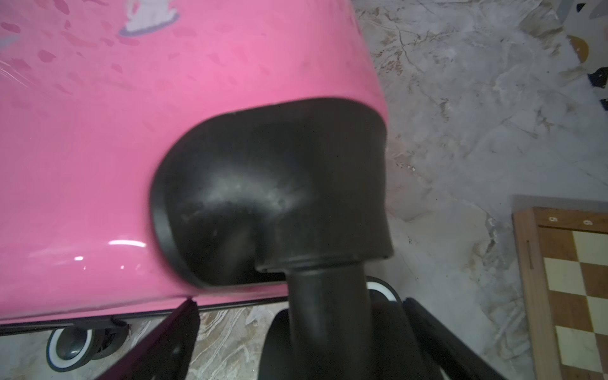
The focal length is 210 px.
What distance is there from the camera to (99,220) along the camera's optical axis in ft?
0.211

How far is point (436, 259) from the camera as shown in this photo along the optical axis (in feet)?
0.760

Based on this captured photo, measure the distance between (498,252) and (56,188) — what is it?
1.084 feet

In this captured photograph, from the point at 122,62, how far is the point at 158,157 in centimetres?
3.6

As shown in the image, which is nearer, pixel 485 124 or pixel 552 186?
pixel 552 186

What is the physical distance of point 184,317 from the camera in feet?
0.278

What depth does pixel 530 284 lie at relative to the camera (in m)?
0.201

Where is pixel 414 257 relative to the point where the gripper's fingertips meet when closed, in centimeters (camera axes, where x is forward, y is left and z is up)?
(14.1, -12.7, -2.1)

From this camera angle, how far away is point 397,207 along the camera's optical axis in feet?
0.840

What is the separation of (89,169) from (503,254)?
326 mm

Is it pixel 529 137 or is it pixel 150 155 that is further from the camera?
pixel 529 137

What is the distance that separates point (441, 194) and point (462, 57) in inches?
7.74

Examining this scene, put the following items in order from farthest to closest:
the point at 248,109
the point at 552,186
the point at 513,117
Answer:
the point at 513,117
the point at 552,186
the point at 248,109

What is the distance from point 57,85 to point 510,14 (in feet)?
1.621

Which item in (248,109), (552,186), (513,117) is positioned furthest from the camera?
(513,117)

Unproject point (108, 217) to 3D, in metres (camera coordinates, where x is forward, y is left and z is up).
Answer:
(0.064, 0.058, -0.008)

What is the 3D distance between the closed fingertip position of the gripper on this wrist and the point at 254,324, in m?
0.188

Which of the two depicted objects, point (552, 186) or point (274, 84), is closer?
point (274, 84)

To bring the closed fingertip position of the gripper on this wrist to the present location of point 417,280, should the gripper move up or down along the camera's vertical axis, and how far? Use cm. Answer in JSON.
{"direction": "down", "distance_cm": 4.2}

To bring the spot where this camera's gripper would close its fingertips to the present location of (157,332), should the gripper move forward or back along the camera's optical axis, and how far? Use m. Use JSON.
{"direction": "back", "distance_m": 0.021}

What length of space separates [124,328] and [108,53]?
1.078 feet

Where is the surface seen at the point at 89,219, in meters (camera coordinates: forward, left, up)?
(0.065, 0.064, -0.009)

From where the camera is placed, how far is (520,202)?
0.233m

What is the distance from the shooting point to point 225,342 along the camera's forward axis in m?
0.247

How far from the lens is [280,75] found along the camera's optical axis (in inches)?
2.49

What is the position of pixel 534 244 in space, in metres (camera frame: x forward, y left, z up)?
(0.201, -0.222, -0.049)

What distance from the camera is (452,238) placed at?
0.770 ft
